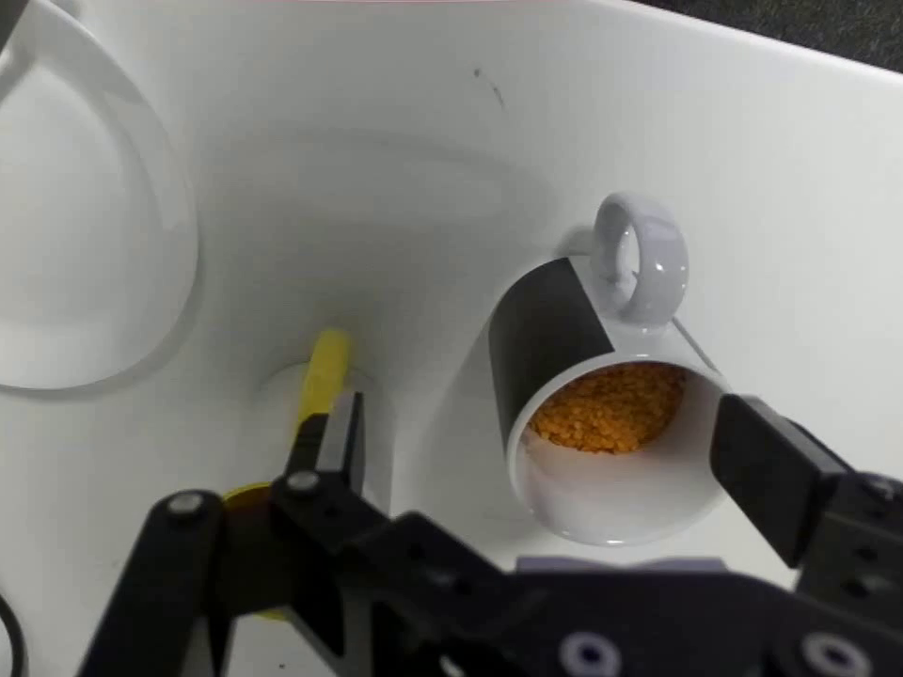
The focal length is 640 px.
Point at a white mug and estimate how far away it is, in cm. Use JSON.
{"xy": [583, 321], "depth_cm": 24.4}
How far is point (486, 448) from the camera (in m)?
0.359
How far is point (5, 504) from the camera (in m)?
0.387
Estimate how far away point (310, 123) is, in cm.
27.9
